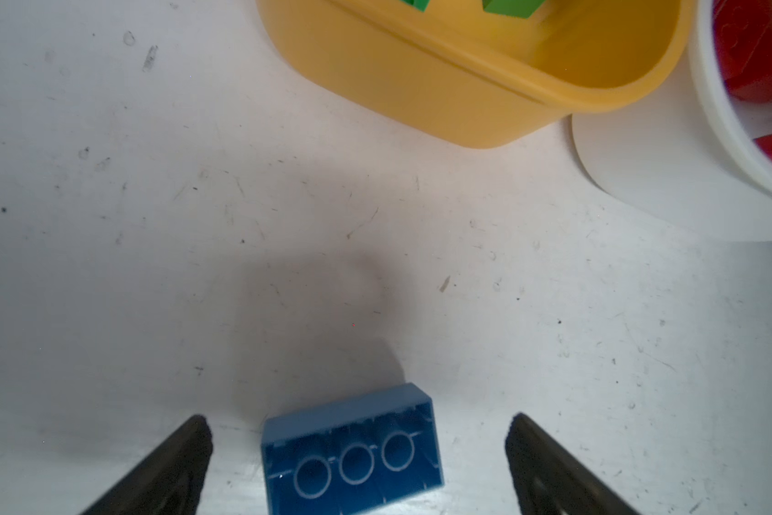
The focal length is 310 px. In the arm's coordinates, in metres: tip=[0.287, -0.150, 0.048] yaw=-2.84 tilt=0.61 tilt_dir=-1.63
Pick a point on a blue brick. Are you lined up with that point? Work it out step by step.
Blue brick: pixel (350, 456)
Going straight down, the gripper lands at: (331, 388)
Error right in the picture ≈ 0.004 m
Error up in the picture ≈ -0.017 m
Picture right, in the arm's axes = (cos(yaw), sin(yaw)) = (cos(-2.84), sin(-2.84)) = (-0.955, -0.297)
Picture up, in the arm's axes = (-sin(yaw), cos(yaw)) = (0.297, -0.955)
Move = error right * picture right + error up * picture up = 0.004 * (-0.955, -0.297) + (-0.017) * (0.297, -0.955) = (-0.009, 0.015) m
Target = tip + move = (0.287, -0.150) + (-0.009, 0.015) = (0.278, -0.135) m
Distance to move = sqrt((-0.009)^2 + 0.015^2) = 0.017 m
Lined up (within 0.02 m)? 0.017 < 0.02, so yes
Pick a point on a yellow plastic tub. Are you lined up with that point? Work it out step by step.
Yellow plastic tub: pixel (621, 31)
Going straight down, the gripper lands at: (331, 388)
Error right in the picture ≈ 0.109 m
Error up in the picture ≈ 0.135 m
Picture right, in the arm's axes = (cos(yaw), sin(yaw)) = (cos(-2.84), sin(-2.84)) = (-0.955, -0.297)
Picture up, in the arm's axes = (-sin(yaw), cos(yaw)) = (0.297, -0.955)
Move = error right * picture right + error up * picture up = 0.109 * (-0.955, -0.297) + 0.135 * (0.297, -0.955) = (-0.064, -0.161) m
Target = tip + move = (0.287, -0.150) + (-0.064, -0.161) = (0.223, -0.311) m
Distance to move = sqrt((-0.064)^2 + (-0.161)^2) = 0.173 m
Lined up (within 0.02 m)? 0.173 >= 0.02, so no
